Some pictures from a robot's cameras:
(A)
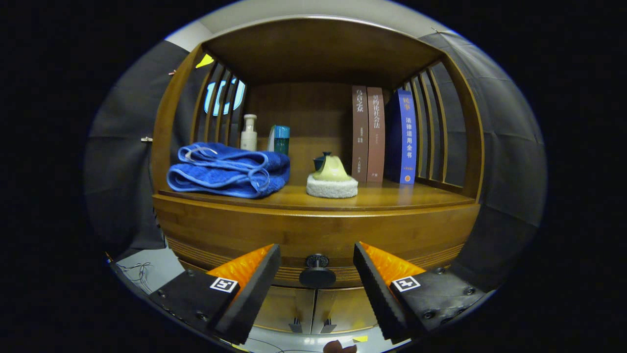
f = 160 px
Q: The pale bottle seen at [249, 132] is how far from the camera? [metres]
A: 0.36 m.
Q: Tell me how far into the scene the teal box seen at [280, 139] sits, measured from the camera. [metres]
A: 0.37 m.
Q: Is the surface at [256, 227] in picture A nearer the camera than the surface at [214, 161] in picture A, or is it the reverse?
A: The surface at [256, 227] in picture A.
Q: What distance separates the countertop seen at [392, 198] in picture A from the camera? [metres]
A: 0.20 m.
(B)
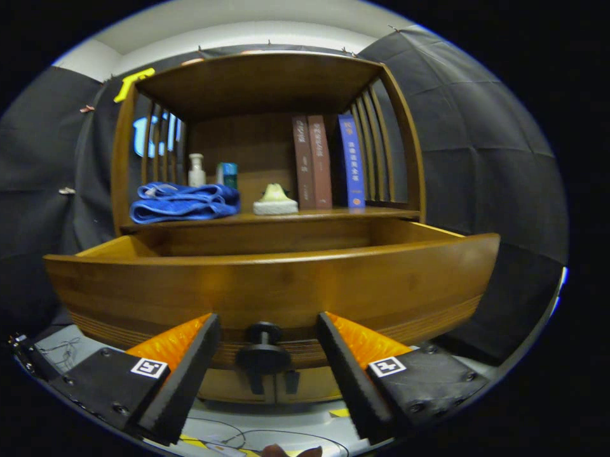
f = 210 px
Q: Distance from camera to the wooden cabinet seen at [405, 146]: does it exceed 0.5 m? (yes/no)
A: No.
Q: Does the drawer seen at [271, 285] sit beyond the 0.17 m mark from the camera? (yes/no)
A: No.
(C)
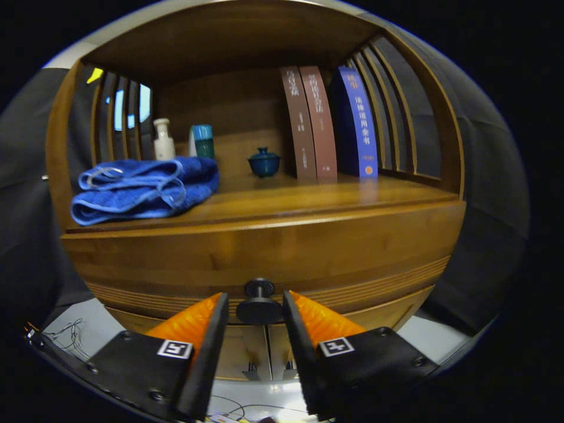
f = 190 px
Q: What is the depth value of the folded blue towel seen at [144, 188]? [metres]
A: 0.16 m.
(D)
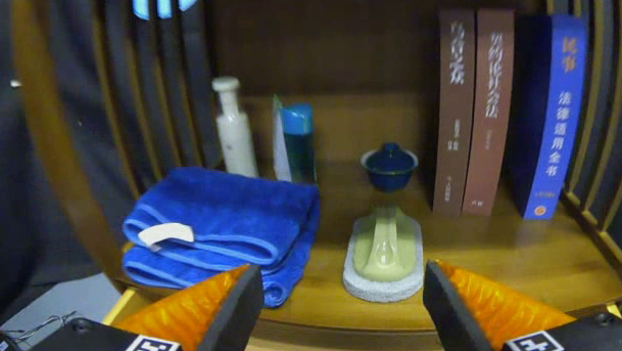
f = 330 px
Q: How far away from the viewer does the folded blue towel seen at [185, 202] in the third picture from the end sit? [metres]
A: 0.29 m.
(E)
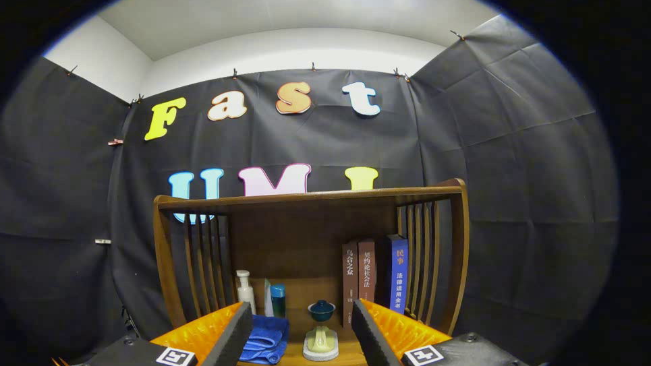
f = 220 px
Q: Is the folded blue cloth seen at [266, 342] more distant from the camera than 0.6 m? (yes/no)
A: No.
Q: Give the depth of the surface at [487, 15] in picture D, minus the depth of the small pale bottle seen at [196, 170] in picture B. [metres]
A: -0.21 m.
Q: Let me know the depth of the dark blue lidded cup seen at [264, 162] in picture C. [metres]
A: 0.36 m.
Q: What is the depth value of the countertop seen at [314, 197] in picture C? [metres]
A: 0.20 m.
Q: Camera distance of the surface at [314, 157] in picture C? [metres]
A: 0.33 m.
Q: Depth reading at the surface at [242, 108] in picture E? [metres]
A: 1.11 m.
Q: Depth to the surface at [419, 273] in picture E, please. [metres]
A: 0.48 m.
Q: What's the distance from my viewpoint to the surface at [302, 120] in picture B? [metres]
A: 0.45 m.
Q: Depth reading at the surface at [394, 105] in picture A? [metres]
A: 0.33 m.
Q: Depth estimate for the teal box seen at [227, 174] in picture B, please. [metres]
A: 0.48 m.
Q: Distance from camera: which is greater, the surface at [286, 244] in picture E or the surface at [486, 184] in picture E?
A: The surface at [486, 184] in picture E.
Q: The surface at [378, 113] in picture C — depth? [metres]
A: 0.31 m.
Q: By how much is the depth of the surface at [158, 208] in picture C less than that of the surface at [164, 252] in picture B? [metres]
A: 0.18 m.
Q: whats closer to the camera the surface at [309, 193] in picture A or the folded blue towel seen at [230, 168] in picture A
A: The folded blue towel seen at [230, 168] in picture A.
